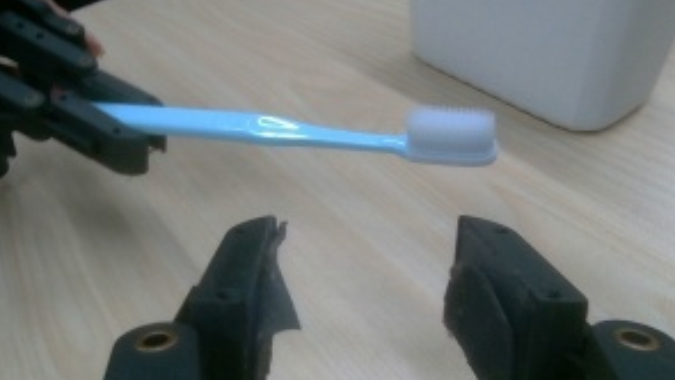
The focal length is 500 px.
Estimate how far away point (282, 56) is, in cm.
36.0
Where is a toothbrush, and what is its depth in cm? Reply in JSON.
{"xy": [449, 138], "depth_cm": 15.0}
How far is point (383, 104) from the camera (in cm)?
30.3
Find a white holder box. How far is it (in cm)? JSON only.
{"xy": [545, 21], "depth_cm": 23.5}
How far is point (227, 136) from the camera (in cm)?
18.4
